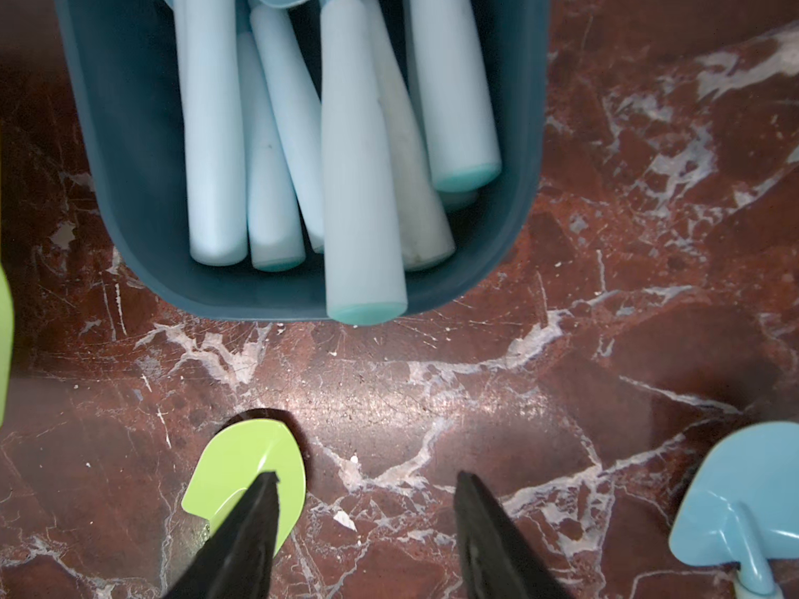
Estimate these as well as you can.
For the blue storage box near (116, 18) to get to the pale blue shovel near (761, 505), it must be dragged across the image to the right.
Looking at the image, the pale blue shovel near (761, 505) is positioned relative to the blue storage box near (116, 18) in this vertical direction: down.
